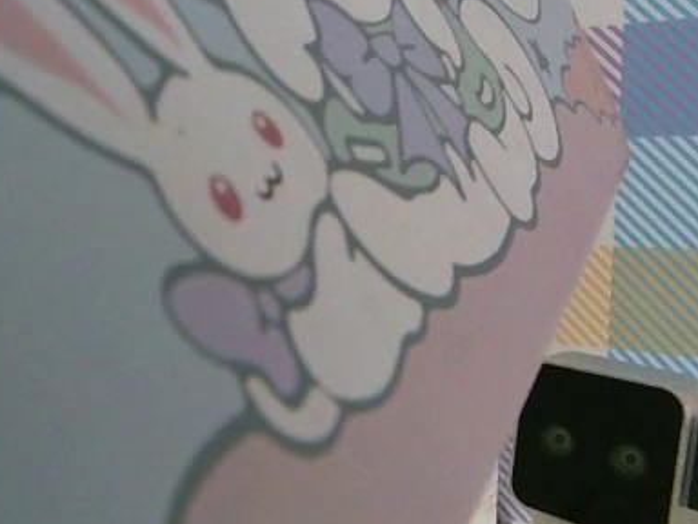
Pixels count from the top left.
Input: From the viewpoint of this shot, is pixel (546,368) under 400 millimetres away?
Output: Yes
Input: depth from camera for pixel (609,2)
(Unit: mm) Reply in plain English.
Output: It's 581 millimetres away.
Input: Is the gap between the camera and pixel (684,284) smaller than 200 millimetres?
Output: No
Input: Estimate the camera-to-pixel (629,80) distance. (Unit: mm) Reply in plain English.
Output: Estimated at 586 millimetres.
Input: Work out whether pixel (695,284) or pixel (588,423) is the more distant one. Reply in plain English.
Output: Pixel (695,284) is further.
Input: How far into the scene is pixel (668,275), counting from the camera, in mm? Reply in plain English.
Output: The camera is 596 millimetres from pixel (668,275).
